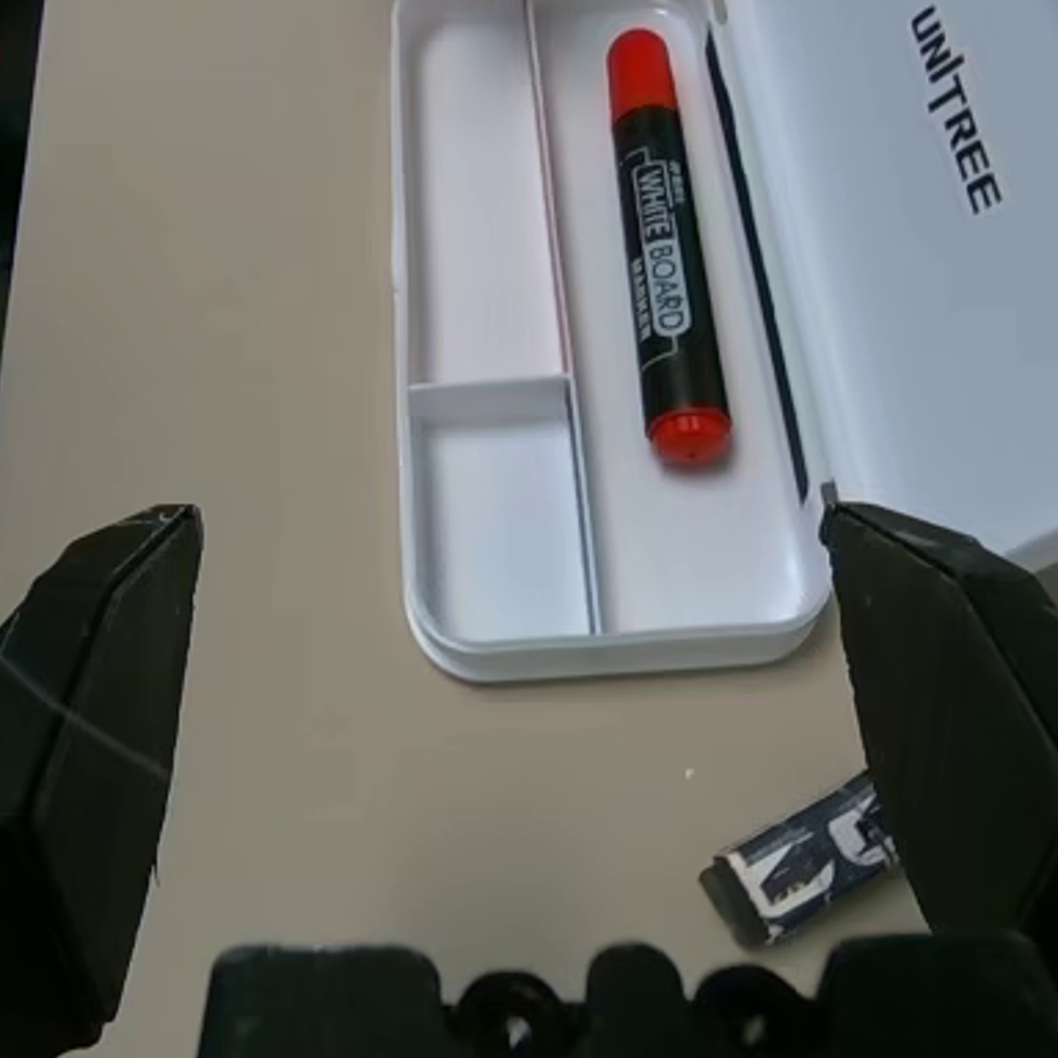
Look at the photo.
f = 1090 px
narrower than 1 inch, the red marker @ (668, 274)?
yes
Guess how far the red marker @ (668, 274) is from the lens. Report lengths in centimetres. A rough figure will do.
It's roughly 24 centimetres from the lens.
